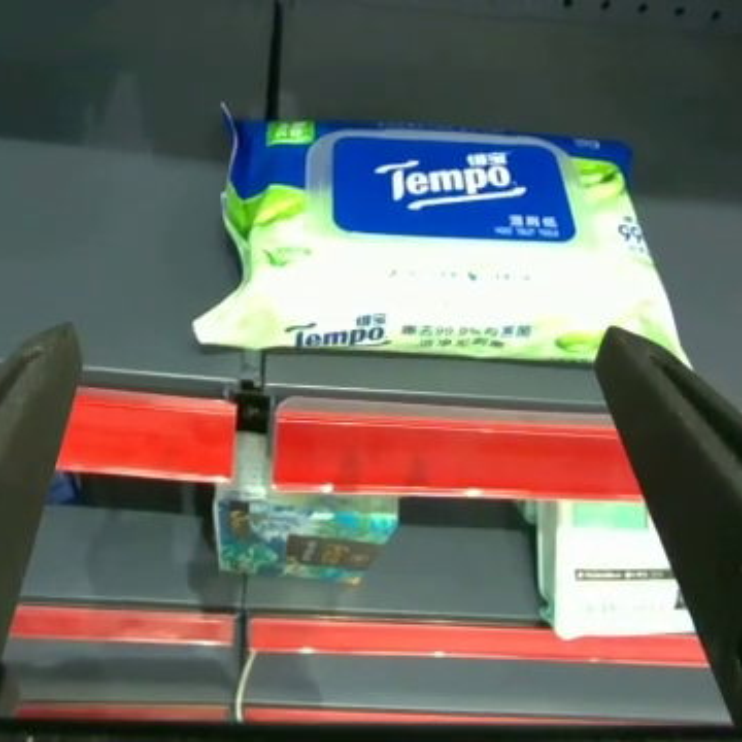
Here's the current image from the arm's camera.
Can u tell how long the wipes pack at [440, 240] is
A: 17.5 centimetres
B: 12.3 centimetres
A
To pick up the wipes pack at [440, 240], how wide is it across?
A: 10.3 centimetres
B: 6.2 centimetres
A
